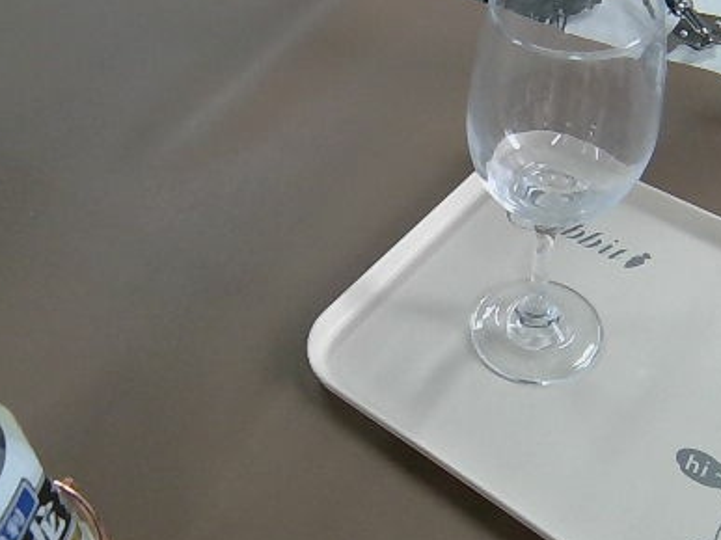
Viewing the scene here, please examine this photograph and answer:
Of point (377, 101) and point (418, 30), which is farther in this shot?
point (418, 30)

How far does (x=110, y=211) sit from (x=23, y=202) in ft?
0.201

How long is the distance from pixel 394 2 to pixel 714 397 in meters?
0.401

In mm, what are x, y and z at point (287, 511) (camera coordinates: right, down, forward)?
(-34, 115, 406)

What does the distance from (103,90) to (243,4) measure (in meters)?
0.136

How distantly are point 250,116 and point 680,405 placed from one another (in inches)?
13.54

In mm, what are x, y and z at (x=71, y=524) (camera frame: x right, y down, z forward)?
(-89, 79, 266)

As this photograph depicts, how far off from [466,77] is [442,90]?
0.86 inches

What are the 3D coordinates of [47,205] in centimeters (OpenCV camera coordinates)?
(-20.0, -4.1, 56.1)

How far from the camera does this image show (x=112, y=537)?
0.406 m

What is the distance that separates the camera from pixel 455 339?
0.461 meters

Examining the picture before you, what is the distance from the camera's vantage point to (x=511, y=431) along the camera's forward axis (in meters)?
0.421

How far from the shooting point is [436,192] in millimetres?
539

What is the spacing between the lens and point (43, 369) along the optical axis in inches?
18.73

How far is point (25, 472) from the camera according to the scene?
24.5 centimetres

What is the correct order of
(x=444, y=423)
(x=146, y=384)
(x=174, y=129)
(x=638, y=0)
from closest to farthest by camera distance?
(x=638, y=0) < (x=444, y=423) < (x=146, y=384) < (x=174, y=129)

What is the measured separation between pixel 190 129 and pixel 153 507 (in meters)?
0.281

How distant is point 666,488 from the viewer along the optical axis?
1.289 ft

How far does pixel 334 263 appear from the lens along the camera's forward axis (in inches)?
19.94

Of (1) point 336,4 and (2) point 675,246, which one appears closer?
(2) point 675,246

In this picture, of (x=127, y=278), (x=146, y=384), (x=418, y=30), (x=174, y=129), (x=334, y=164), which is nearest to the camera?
(x=146, y=384)

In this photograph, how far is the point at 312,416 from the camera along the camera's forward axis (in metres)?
0.440

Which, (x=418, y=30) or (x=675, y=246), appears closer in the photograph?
(x=675, y=246)
